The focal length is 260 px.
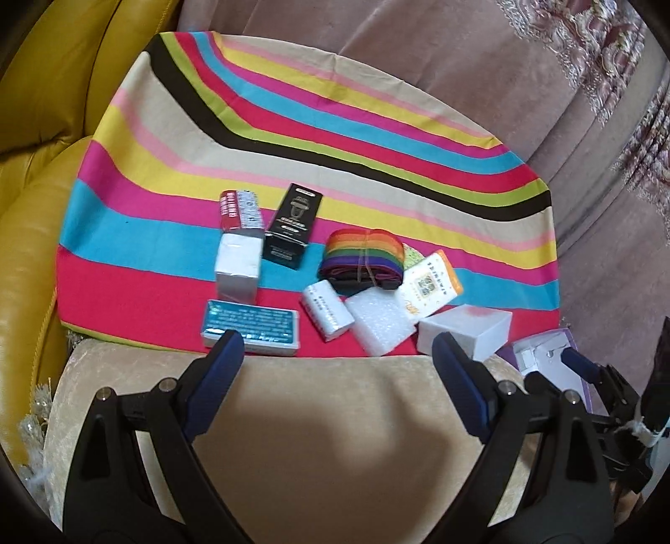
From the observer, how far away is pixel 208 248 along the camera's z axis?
22.5 cm

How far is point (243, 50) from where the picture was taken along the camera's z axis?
0.39 meters

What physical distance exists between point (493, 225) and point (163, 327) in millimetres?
621

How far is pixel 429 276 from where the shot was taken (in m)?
0.24

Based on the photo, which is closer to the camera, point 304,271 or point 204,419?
point 204,419

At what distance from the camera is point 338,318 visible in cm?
20.4

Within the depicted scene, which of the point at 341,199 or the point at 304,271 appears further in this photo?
the point at 341,199

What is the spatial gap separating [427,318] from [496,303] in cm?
19.7

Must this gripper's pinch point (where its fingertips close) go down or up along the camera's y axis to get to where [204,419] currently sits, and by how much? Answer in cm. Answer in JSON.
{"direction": "down", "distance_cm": 1.9}

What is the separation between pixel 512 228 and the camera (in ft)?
1.69

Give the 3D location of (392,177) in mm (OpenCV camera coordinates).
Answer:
(100, -159, 457)

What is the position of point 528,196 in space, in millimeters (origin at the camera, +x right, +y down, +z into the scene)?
(477, -166, 506)

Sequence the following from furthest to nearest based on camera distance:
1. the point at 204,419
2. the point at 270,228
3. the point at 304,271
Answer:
the point at 304,271, the point at 270,228, the point at 204,419

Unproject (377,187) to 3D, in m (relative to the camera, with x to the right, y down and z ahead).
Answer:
(0.063, -0.123, 0.408)

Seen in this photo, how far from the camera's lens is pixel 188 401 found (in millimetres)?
62

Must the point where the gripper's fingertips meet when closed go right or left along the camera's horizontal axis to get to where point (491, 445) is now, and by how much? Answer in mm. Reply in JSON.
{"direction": "right", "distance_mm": 40}

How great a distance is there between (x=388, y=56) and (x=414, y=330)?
61.0 centimetres

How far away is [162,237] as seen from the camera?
0.21 metres

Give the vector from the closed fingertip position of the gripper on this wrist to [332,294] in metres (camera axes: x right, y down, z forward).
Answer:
(-0.004, -0.008, 0.085)

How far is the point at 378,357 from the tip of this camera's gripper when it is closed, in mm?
95

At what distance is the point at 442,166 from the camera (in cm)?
56.6

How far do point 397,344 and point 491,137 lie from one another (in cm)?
73.4

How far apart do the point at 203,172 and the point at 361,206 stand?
0.22 m

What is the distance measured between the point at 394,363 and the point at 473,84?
723 millimetres

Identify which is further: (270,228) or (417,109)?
(417,109)

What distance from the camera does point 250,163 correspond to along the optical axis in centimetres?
32.8

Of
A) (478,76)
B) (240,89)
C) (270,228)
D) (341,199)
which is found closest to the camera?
(270,228)
